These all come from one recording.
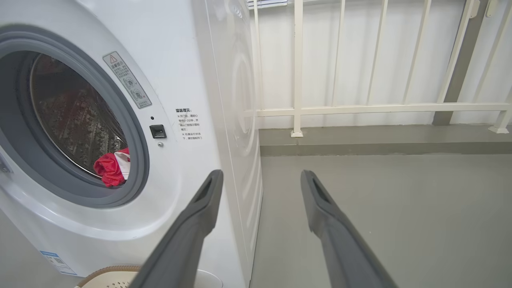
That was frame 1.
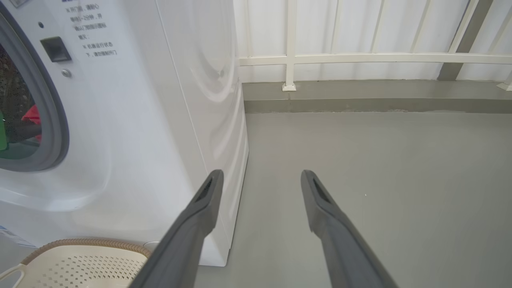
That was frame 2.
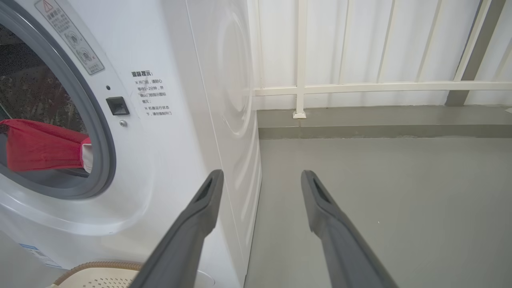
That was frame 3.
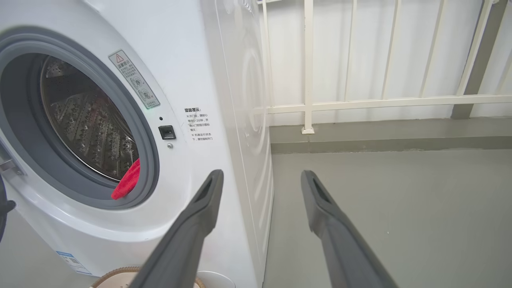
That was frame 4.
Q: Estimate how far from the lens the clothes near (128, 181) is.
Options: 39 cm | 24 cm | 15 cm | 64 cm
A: 39 cm
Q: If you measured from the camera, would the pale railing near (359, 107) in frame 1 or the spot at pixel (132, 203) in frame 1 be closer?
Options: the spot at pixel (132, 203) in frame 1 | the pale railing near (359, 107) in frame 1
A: the spot at pixel (132, 203) in frame 1
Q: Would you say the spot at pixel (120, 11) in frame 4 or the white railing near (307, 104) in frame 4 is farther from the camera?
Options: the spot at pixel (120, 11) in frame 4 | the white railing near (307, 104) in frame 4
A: the white railing near (307, 104) in frame 4
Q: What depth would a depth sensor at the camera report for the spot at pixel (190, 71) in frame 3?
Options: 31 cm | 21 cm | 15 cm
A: 21 cm
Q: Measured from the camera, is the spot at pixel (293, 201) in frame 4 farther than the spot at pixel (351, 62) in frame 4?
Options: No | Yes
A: No
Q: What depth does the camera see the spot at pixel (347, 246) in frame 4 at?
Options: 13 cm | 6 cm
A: 6 cm
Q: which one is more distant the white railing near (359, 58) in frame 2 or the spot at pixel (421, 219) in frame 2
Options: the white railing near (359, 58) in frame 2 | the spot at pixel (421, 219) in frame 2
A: the white railing near (359, 58) in frame 2
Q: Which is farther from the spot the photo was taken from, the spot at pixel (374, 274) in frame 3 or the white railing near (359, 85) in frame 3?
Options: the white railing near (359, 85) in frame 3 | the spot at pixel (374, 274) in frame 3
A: the white railing near (359, 85) in frame 3
